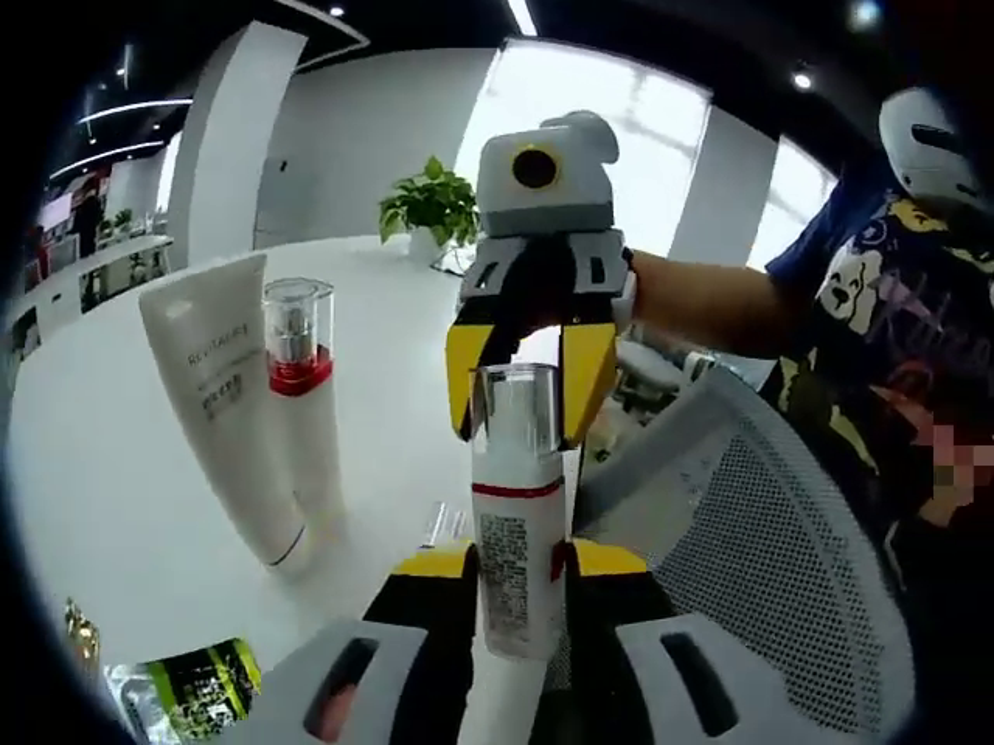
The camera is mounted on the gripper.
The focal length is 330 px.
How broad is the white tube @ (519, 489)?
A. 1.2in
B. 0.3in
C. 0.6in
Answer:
A.
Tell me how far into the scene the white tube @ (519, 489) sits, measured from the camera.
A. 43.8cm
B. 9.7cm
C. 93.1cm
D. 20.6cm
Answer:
B.
